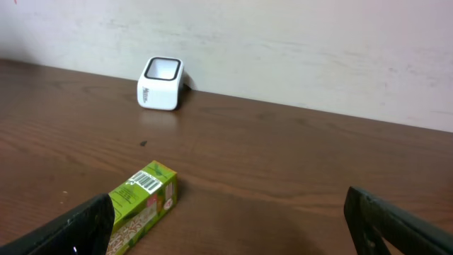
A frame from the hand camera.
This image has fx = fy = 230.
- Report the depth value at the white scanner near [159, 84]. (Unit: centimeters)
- 47.3 cm or so.
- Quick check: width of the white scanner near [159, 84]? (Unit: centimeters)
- Approximately 8.9 cm.
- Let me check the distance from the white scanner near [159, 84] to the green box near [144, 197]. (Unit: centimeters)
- Close to 29.8 cm.
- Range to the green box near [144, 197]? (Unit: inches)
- I'd estimate 8.9 in.
